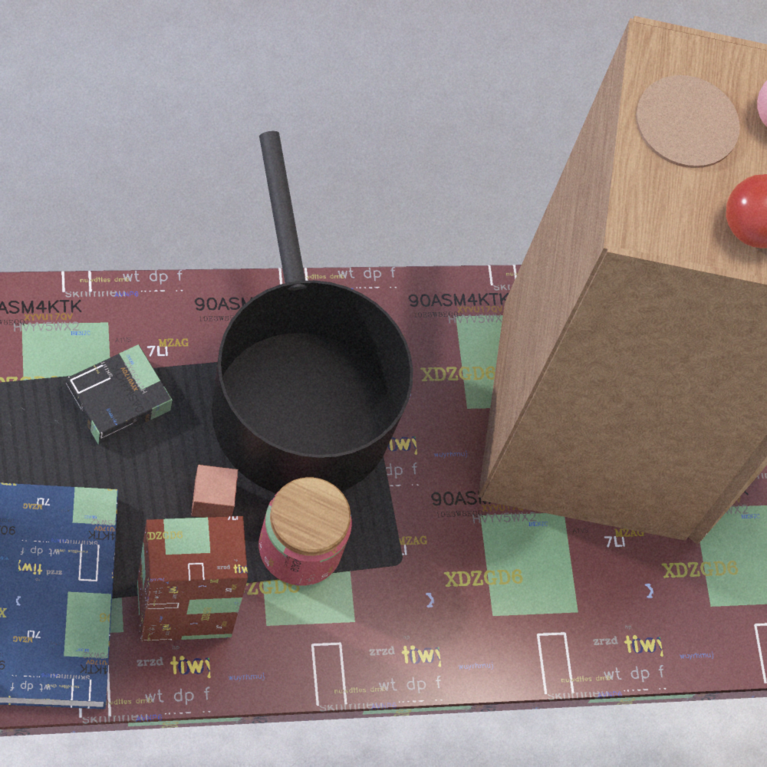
**If I'm looking through this camera, how far away is the cube at column 214, row 492?**
2.21 m.

**Tell me the distance between the jar at column 305, row 531 and the cube at column 214, row 492.**
0.12 m.

**Is the pot at column 307, row 370 out past 4.3 m from the camera?**
No.

